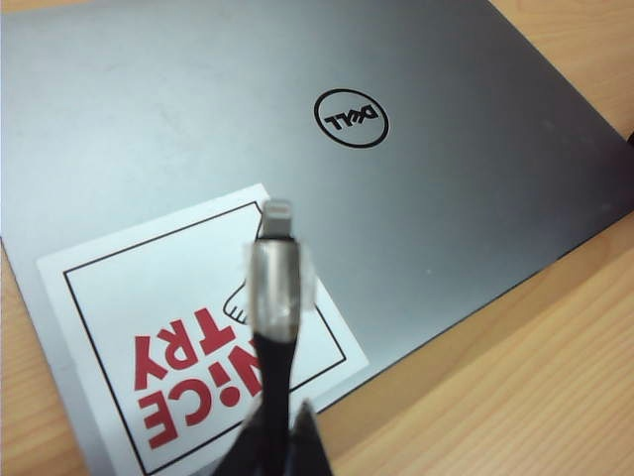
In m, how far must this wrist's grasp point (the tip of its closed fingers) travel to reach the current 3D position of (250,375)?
0.068

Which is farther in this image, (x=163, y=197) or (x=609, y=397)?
(x=609, y=397)

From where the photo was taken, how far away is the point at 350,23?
0.890ft

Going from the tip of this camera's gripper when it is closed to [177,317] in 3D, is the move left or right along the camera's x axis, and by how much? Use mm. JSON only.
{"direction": "left", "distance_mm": 44}

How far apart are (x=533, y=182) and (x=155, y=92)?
19.7 cm

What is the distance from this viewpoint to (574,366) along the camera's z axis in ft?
0.707

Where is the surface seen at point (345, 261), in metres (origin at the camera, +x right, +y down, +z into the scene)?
(0.008, 0.009, 0.191)

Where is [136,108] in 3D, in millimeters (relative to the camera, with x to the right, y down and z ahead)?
(-85, -59, 204)

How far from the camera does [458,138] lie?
245mm

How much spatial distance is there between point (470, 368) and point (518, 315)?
0.042 meters

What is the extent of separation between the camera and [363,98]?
243 mm

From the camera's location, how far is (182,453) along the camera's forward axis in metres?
0.143

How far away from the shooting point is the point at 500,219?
22.4cm

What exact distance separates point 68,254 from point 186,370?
0.201 ft

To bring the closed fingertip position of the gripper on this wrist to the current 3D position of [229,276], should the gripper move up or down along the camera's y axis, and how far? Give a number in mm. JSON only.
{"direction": "up", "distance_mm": 23}

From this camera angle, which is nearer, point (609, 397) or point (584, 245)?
point (609, 397)

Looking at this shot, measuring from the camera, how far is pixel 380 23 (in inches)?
10.97

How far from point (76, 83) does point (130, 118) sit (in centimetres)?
3.0

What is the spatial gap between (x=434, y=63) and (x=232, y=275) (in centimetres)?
18.4

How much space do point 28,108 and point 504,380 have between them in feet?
0.781

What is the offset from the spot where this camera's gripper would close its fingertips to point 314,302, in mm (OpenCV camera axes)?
(5, -13, 83)

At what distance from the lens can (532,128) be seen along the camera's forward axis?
26.4cm

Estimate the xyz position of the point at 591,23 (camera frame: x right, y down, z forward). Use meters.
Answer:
(0.228, -0.185, 0.386)

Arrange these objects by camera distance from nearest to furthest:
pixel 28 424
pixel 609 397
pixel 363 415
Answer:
pixel 28 424, pixel 363 415, pixel 609 397

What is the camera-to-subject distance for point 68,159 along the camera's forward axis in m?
0.183

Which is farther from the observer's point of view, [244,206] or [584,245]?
[584,245]

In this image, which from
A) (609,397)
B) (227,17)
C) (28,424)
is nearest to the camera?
(28,424)
